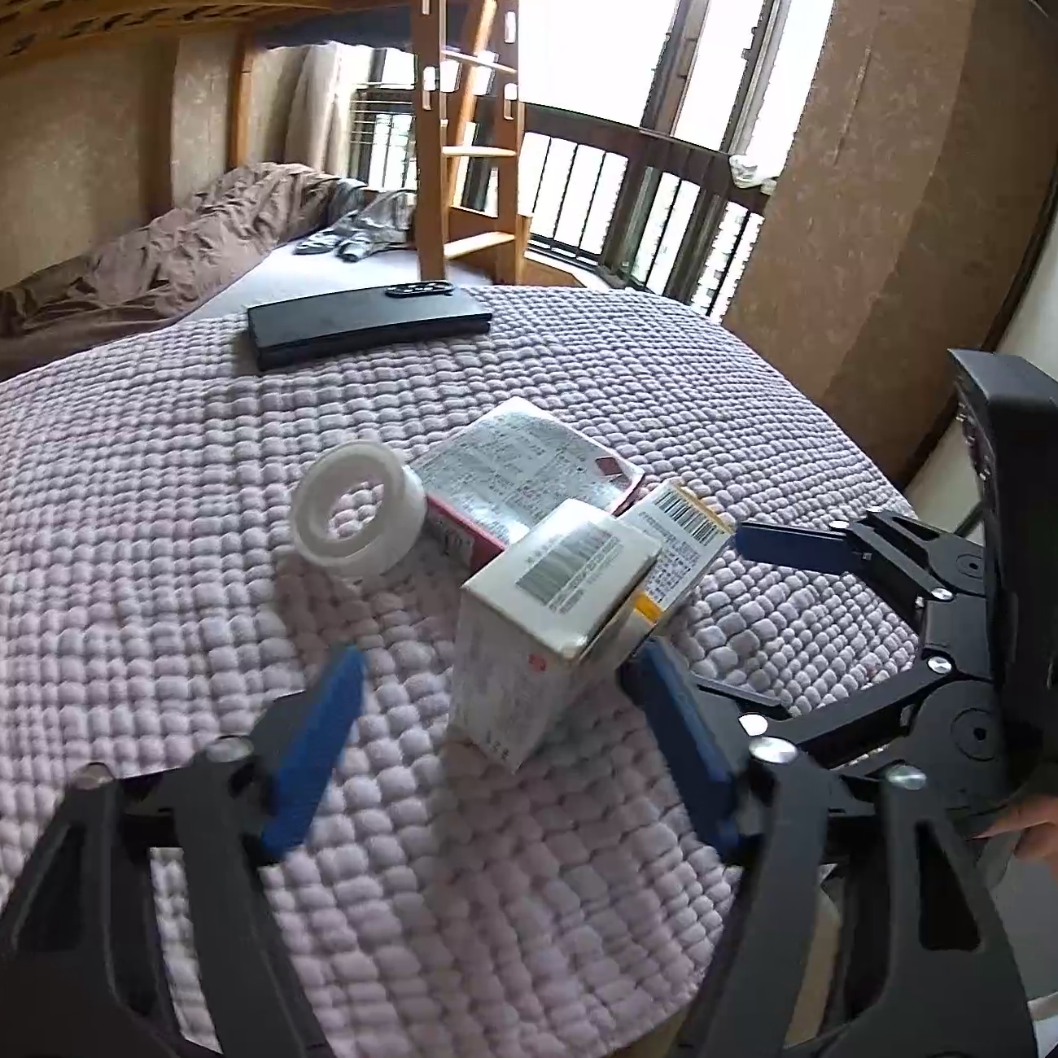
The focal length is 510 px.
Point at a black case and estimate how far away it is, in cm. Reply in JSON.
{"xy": [327, 325], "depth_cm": 27.0}
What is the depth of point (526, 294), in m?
0.38
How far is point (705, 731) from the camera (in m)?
0.08
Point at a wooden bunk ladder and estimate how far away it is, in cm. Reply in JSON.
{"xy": [440, 137], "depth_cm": 85.3}
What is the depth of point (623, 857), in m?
0.13
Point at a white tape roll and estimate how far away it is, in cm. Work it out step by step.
Location: (386, 538)
Opposite edges: (307, 560), (403, 464)
Apparent size = √((403 − 307)² + (560 − 464)²) = 136 px
Real size ≈ 4.7 cm
Distance = focal length × real size / apparent size = 510 × 4.7 / 136 = 17.6 cm
